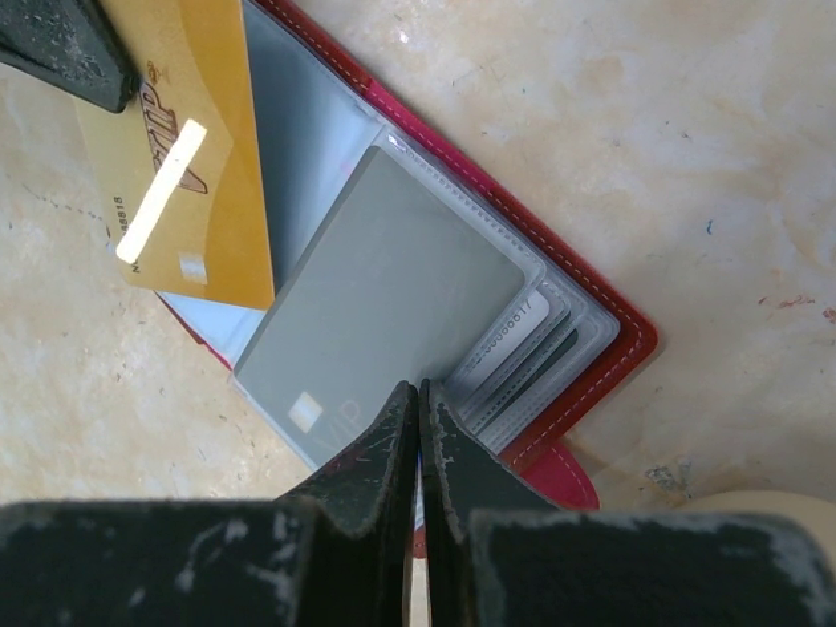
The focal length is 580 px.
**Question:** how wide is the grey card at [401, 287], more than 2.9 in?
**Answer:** No

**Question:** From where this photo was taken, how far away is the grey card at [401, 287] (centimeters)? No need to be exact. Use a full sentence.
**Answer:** Seen from the camera, the grey card at [401, 287] lies at a depth of 15 cm.

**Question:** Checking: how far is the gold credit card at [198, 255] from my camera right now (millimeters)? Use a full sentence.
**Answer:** Along the camera's viewing axis, the gold credit card at [198, 255] is 165 mm out.

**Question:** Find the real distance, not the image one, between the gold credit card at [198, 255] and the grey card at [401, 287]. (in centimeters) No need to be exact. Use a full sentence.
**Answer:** Between the gold credit card at [198, 255] and the grey card at [401, 287], the distance is 6 cm.

